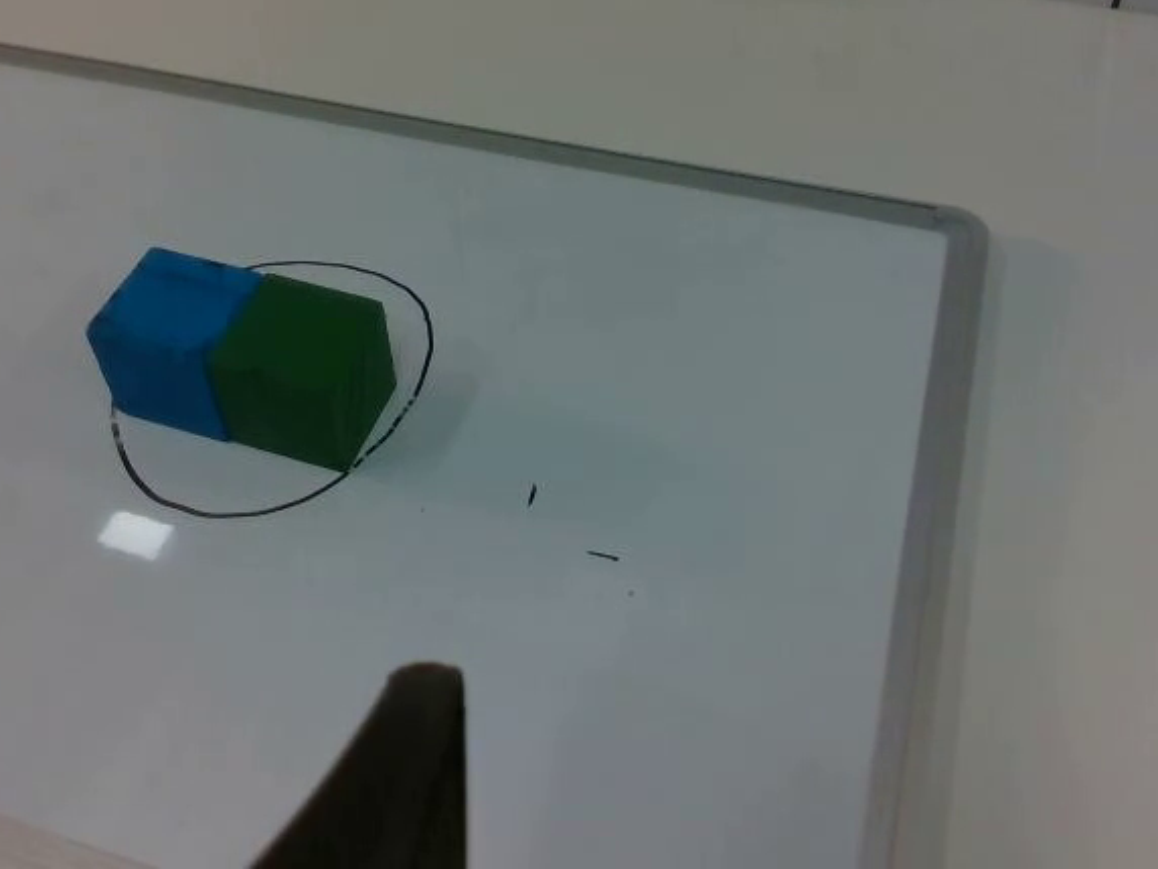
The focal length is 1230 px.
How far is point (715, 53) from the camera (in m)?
0.657
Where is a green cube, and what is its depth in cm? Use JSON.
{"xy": [300, 367], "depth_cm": 43.7}
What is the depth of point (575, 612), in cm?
42.4
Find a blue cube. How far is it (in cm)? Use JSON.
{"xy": [150, 337], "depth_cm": 44.6}
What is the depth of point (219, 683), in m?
0.410
